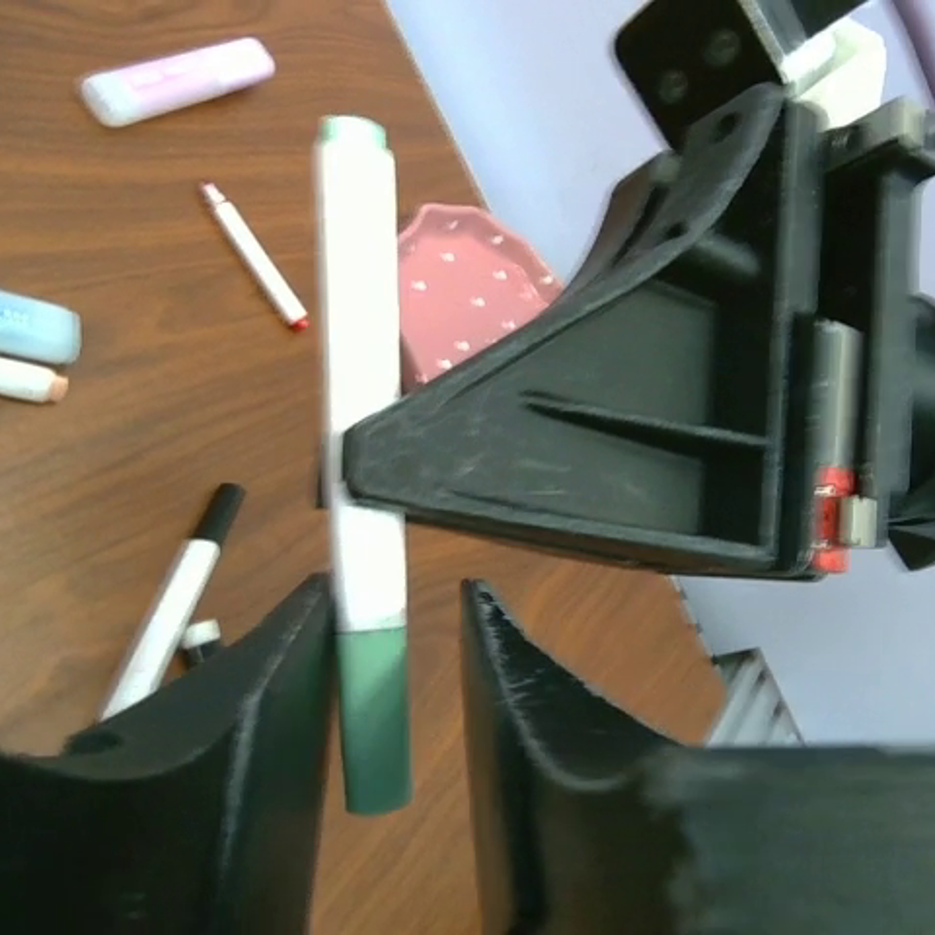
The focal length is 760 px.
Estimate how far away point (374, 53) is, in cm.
52.8
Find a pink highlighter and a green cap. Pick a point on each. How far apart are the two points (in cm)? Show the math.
Pink highlighter: pixel (125, 96), depth: about 34.7 cm
Green cap: pixel (373, 653), depth: about 12.7 cm
Offset in the image plane: about 24.4 cm
Depth offset = 34.7 - 12.7 = 22.0 cm
Straight-line distance = sqrt(offset in the image plane^2 + depth offset^2) = sqrt(24.4^2 + 22.0^2) = 32.9 cm
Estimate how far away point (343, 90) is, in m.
0.486
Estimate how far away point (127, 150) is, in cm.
35.3
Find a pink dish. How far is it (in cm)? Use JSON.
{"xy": [476, 281], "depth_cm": 50.1}
